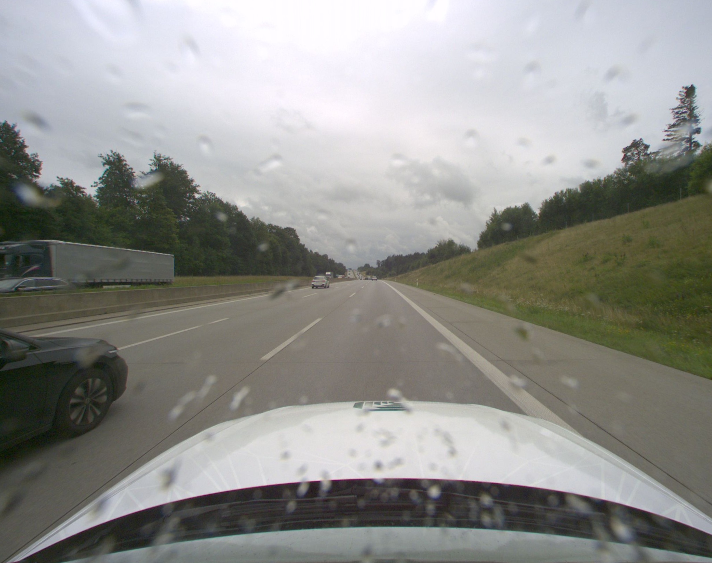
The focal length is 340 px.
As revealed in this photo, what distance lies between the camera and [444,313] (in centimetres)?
1292

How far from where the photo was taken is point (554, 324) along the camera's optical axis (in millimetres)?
9224

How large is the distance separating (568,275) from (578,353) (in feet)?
54.0

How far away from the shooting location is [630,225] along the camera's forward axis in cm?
2518

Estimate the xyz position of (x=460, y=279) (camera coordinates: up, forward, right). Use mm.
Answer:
(308, 41342, 13115)

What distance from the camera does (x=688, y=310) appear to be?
9.65 metres

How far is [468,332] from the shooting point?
8.64m

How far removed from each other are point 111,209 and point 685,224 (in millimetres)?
84886

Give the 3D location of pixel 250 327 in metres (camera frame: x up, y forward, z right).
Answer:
(-1.36, 10.43, -3.13)

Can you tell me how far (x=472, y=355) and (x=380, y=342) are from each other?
2105 millimetres

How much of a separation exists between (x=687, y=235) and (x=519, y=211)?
195 ft

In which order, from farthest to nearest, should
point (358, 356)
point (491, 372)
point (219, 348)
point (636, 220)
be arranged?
1. point (636, 220)
2. point (219, 348)
3. point (358, 356)
4. point (491, 372)

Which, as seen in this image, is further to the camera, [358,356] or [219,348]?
[219,348]

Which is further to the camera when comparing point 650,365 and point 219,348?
point 219,348

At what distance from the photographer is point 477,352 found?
6500mm

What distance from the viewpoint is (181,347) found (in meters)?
7.70

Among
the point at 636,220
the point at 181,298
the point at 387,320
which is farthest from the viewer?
the point at 636,220

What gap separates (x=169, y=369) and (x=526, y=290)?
20975 millimetres

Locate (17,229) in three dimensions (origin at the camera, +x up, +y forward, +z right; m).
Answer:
(6.15, 43.06, -40.44)

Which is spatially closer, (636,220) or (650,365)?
(650,365)

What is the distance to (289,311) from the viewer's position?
1477 centimetres

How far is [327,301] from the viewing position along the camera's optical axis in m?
20.9

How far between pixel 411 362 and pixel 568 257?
2391 cm
